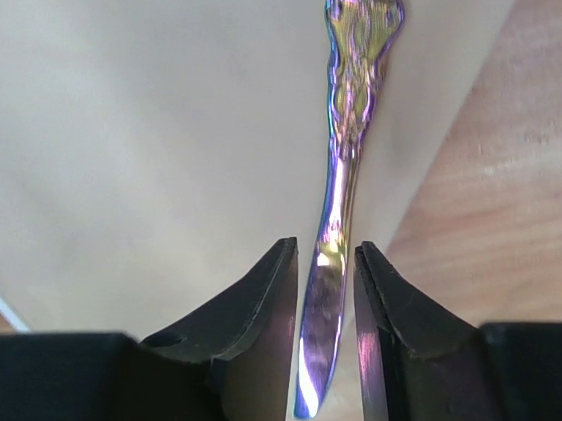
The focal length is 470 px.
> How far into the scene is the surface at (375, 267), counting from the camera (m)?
Depth: 0.114 meters.
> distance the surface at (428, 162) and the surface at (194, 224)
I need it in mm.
Looks like 108 millimeters.
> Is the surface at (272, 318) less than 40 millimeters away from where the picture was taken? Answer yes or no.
no
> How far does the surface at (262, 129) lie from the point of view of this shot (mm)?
It's 188 millimeters away.
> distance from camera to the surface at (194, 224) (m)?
It's 0.220 meters away.
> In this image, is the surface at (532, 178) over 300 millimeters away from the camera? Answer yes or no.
no
